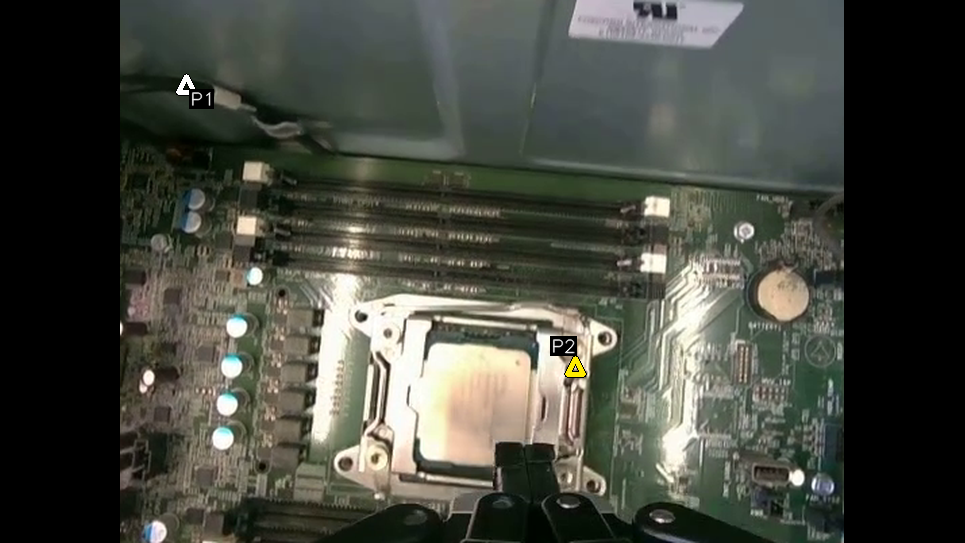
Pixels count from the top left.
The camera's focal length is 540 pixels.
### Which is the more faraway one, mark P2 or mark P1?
mark P2

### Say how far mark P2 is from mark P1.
0.159 m

